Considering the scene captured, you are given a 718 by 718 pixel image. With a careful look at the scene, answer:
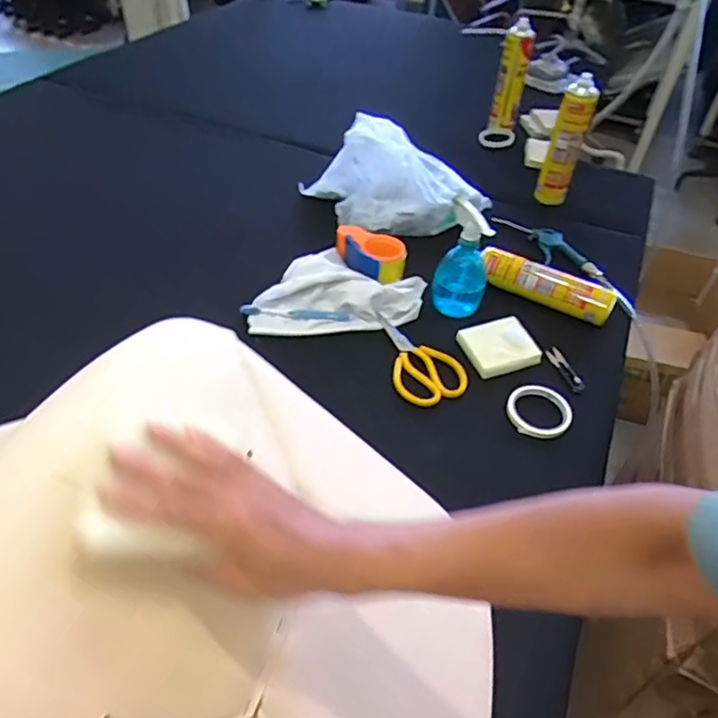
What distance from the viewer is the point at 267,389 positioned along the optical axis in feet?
1.924

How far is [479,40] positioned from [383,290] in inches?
61.21

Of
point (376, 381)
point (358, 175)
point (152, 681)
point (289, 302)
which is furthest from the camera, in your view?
point (358, 175)

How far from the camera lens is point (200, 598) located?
421 millimetres

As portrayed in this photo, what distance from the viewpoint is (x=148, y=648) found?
39.2 cm

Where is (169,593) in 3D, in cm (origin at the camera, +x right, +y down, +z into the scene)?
(-13.1, 16.3, 40.7)

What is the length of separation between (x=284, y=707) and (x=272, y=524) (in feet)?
0.481

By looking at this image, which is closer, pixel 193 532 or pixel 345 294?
pixel 193 532

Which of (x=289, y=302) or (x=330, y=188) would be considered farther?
(x=330, y=188)

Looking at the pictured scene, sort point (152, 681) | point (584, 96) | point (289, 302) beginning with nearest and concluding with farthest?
point (152, 681) → point (289, 302) → point (584, 96)

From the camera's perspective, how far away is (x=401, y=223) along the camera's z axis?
1.182 metres

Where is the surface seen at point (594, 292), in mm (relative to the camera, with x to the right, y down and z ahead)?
(406, -114, 1011)

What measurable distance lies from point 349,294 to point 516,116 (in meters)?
0.876

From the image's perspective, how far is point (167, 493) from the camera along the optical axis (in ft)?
1.342

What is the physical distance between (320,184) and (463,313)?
0.427 m

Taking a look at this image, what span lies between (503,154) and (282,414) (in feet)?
3.735

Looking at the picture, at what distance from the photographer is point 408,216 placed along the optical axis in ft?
3.820

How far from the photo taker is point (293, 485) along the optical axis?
540mm

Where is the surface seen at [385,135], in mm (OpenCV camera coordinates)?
(49, -414, 1091)

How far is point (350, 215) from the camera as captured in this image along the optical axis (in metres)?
1.174

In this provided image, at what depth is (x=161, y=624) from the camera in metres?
0.400

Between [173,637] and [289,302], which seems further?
[289,302]

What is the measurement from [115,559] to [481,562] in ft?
0.817
